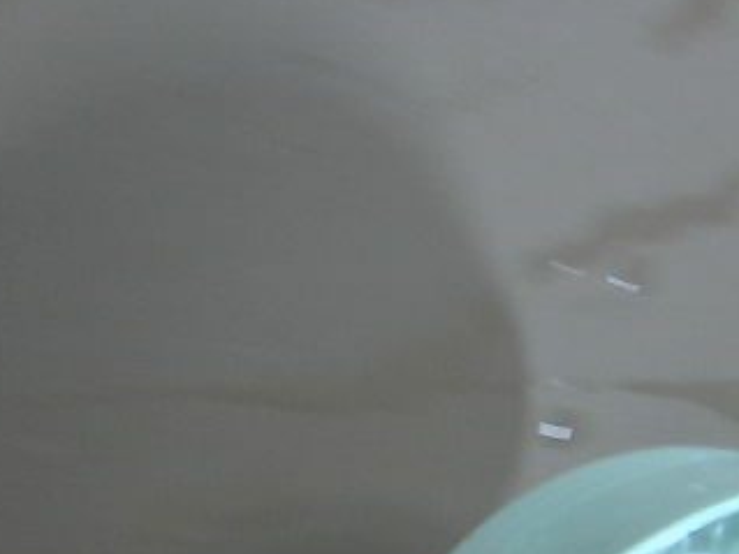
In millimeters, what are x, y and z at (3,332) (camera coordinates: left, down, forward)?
(67, 10, 193)

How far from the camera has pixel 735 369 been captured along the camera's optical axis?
263 mm

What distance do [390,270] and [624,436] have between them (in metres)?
0.07

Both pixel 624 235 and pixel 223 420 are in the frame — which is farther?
pixel 624 235

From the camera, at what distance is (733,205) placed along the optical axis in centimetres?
25.1

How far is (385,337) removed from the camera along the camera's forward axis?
22.5 cm

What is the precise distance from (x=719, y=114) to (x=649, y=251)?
1.32 inches

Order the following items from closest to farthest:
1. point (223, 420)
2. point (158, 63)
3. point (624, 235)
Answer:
point (158, 63), point (223, 420), point (624, 235)

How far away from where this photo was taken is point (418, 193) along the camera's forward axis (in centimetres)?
22.0

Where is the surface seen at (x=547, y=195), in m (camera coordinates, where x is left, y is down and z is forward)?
(-0.038, -0.017, 0.232)

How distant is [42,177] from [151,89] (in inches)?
1.00

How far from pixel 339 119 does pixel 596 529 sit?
94 mm

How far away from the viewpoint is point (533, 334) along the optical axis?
239 mm

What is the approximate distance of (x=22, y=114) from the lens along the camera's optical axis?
0.19m

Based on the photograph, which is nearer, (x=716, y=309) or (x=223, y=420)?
(x=223, y=420)

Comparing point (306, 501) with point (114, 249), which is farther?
point (306, 501)

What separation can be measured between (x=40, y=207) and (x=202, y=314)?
0.04 metres

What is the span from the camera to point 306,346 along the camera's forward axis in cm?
21.8

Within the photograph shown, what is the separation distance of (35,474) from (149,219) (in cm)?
5.3

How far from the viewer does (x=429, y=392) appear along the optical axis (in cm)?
23.2

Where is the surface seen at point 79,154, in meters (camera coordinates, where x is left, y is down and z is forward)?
(0.052, -0.022, 0.192)

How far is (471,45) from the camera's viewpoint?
0.713 ft

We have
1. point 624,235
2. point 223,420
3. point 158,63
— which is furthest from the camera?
point 624,235
